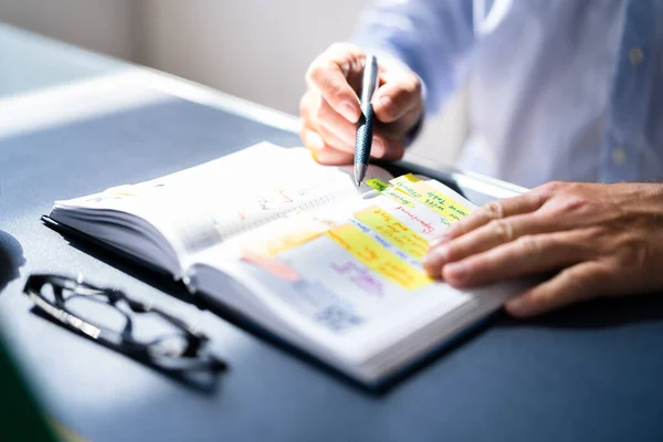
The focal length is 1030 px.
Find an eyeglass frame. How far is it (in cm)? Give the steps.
Location: (125, 335)
Edges: (25, 284), (227, 368)
Apparent size = √((227 - 25)² + (368 - 284)²) = 219 px
Physical size ≈ 14.1 cm
Depth = focal length × physical size / apparent size = 1030 × 14.1 / 219 = 66.3 cm
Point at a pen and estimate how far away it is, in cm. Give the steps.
Location: (365, 119)
Edges: (358, 186), (371, 55)
Apparent size = √((371 - 358)² + (186 - 55)²) = 132 px
Physical size ≈ 11.1 cm
Depth = focal length × physical size / apparent size = 1030 × 11.1 / 132 = 86.6 cm
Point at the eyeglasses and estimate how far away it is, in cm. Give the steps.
Location: (123, 325)
Edges: (25, 283), (224, 367)
Apparent size = √((224 - 25)² + (367 - 283)²) = 216 px
Physical size ≈ 14.2 cm
Depth = focal length × physical size / apparent size = 1030 × 14.2 / 216 = 67.7 cm
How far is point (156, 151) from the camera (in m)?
0.956
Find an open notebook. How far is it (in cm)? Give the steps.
Location: (298, 252)
Edges: (56, 202), (497, 305)
Apparent size = √((497 - 56)² + (305 - 202)²) = 453 px
Physical size ≈ 31.8 cm
Depth = focal length × physical size / apparent size = 1030 × 31.8 / 453 = 72.3 cm
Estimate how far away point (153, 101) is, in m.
1.087
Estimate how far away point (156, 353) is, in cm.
65.1
